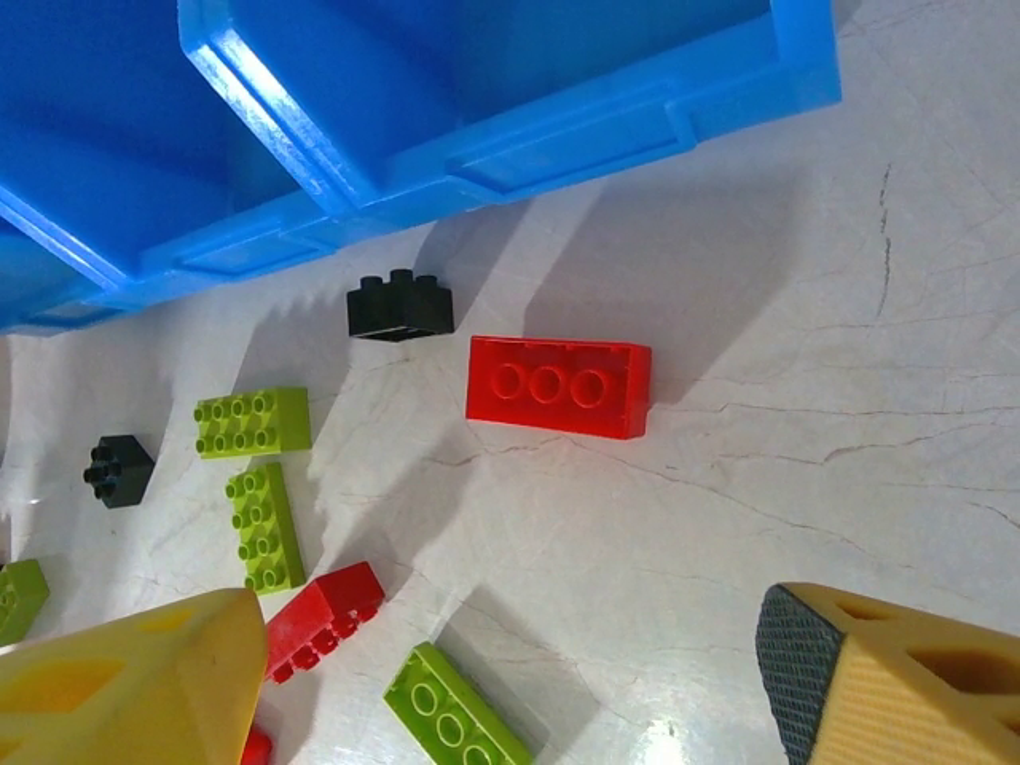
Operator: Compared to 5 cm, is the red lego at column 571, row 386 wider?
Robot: No.
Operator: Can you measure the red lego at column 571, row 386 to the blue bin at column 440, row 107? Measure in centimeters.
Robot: Around 12.8 cm.
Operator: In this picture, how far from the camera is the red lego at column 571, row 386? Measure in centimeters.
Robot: Around 21.5 cm.
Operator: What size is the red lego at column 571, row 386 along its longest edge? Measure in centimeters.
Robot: Around 6.5 cm.
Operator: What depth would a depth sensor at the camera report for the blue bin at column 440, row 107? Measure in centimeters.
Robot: Around 25.1 cm.
